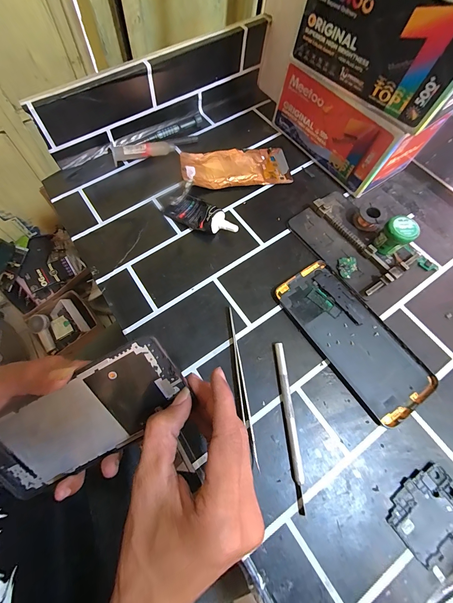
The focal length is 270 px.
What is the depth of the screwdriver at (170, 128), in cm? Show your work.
Edge pixels: (134, 143), (204, 121)
True size parallel to the image plane ≈ 11.0 cm
Size in the image = √((204 − 134)² + (143 − 121)²) = 73 px
Depth = focal length × true size ÷ size in the image = 270 × 11.0 ÷ 73 = 40.7 cm
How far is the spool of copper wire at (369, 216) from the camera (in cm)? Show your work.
Edge pixels: (352, 218), (386, 218)
True size parallel to the image plane ≈ 4.2 cm
Size in the image = 386 − 352 = 34 px
Depth = focal length × true size ÷ size in the image = 270 × 4.2 ÷ 34 = 33.4 cm
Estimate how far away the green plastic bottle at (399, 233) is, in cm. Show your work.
Edge pixels: (374, 247), (416, 221)
True size parallel to the image plane ≈ 5.6 cm
Size in the image = √((416 − 374)² + (247 − 221)²) = 49 px
Depth = focal length × true size ÷ size in the image = 270 × 5.6 ÷ 49 = 30.9 cm
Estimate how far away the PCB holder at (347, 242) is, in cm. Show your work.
Edge pixels: (312, 202), (398, 280)
True size parallel to the image plane ≈ 13.8 cm
Size in the image = √((398 − 312)² + (280 − 202)²) = 116 px
Depth = focal length × true size ÷ size in the image = 270 × 13.8 ÷ 116 = 32.1 cm
